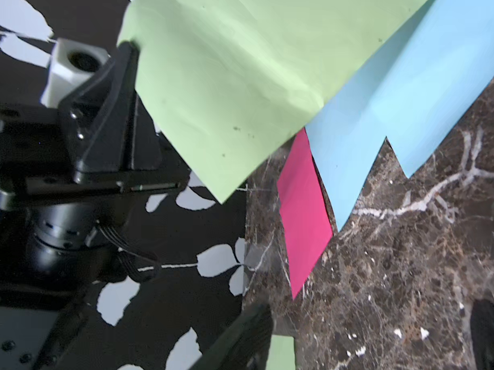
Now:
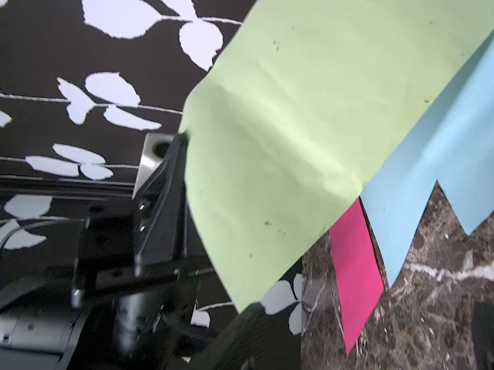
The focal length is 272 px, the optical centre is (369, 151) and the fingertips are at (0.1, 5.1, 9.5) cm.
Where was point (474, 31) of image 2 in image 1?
out of view
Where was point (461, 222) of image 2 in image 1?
[403, 169]
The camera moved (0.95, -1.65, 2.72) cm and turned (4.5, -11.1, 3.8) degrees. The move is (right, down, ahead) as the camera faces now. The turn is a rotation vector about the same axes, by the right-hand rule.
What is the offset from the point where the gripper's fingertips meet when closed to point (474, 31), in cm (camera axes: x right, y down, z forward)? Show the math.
Same point in image 1: out of view, so can't triangulate
Estimated depth ≈ 15.7 cm
Right of the camera ≈ 6.1 cm
Down from the camera ≈ -6.5 cm
From the fingertips = (right, down, depth) − fingertips = (6.1, -6.5, 15.7) − (0.1, 5.1, 9.5) = (6.0, -11.6, 6.2) cm
Is that point where the fingertips would close? no
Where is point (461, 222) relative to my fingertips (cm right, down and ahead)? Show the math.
Same point in image 1: (403, 169)
Lens distortion: small, but non-square pixels can throw off triangulation
Estimated depth ≈ 17.8 cm
Right of the camera ≈ 6.0 cm
Down from the camera ≈ 4.3 cm
From the fingertips = (right, down, depth) − fingertips = (6.0, 4.3, 17.8) − (0.1, 5.1, 9.5) = (5.9, -0.8, 8.3) cm
Is that point where the fingertips would close? no
